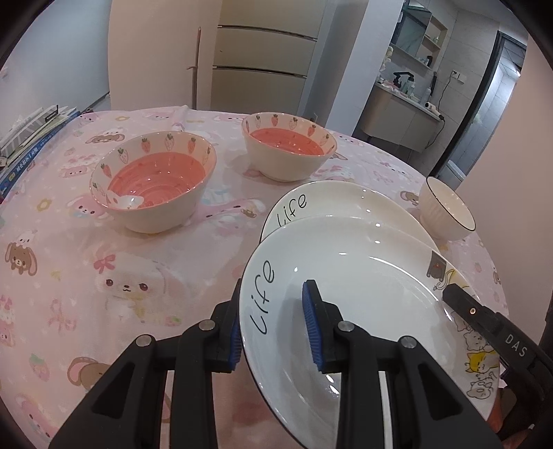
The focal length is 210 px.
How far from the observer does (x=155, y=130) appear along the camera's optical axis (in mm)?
312

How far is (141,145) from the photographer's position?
19.0 cm

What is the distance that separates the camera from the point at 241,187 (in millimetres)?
249

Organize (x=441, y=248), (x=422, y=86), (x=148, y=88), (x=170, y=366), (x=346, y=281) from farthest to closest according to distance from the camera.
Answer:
1. (x=422, y=86)
2. (x=148, y=88)
3. (x=441, y=248)
4. (x=346, y=281)
5. (x=170, y=366)

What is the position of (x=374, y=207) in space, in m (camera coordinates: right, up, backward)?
(0.115, 0.021, -0.230)

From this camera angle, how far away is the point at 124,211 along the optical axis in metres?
0.122

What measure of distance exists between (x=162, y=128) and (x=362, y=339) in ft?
1.335

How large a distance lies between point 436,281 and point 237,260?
0.634ft

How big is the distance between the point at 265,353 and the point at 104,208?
149mm

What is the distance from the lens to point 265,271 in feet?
0.400

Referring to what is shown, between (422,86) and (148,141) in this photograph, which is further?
(422,86)

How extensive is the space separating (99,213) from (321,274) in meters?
0.240

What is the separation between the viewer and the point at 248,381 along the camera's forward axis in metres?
0.118

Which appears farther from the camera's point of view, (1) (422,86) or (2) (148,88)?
(1) (422,86)

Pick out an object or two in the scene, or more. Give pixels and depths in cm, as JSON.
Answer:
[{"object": "white plate", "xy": [346, 294], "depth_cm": 15.1}, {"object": "tabletop", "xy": [103, 277], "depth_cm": 13.6}]

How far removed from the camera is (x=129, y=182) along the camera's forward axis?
0.618 feet

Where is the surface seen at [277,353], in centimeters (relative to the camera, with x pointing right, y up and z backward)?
(0.0, -6.8, -9.8)

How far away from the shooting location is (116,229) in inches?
6.73
